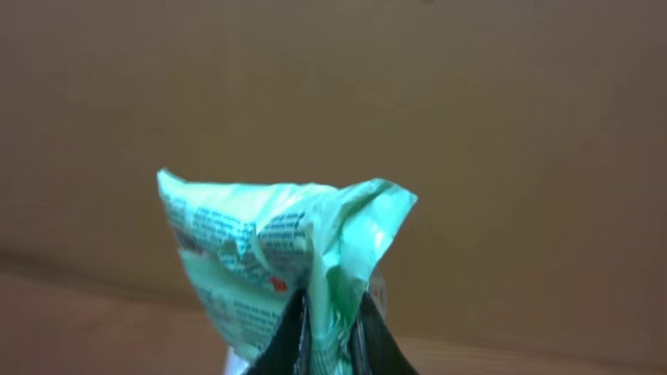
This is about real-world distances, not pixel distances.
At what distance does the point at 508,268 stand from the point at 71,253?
693 mm

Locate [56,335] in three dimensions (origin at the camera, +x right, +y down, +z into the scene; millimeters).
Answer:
(-443, 243, 542)

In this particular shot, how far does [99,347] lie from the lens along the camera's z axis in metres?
0.532

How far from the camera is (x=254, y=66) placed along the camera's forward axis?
360mm

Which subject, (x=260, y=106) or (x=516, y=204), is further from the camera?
(x=516, y=204)

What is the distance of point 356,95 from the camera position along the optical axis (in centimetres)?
36.9

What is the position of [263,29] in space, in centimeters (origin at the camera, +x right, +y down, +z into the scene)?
(-6.8, -15.8, 34.0)

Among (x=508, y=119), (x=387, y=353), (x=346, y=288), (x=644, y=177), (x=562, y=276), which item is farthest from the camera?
(x=562, y=276)

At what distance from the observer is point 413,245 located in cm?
48.4

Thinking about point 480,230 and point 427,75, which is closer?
point 427,75

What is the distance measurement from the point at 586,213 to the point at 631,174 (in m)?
0.065

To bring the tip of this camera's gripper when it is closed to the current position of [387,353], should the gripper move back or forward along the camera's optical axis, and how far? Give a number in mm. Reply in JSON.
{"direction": "back", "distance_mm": 34}

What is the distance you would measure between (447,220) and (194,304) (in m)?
0.453

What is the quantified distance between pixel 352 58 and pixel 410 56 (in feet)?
0.191

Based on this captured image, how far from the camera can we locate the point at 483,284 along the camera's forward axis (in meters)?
0.519

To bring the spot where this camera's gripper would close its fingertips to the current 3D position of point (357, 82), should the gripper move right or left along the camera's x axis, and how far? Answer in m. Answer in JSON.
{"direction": "right", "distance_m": 0.030}

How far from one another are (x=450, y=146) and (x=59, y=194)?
21.32 inches

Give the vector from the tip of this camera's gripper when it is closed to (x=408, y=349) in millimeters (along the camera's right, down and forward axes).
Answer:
(131, 241, 472)

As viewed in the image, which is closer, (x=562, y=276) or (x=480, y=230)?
(x=480, y=230)

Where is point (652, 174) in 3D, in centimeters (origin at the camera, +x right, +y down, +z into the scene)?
(38.0, -1.3, 39.5)

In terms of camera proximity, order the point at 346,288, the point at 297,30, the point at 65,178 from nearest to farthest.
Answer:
the point at 346,288, the point at 297,30, the point at 65,178

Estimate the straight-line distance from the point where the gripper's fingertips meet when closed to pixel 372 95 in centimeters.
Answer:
30.7

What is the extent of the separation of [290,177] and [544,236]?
1.163 feet

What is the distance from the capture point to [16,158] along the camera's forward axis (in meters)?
0.453

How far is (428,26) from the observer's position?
0.328 metres

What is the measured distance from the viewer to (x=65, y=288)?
602 mm

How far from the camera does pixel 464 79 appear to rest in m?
0.352
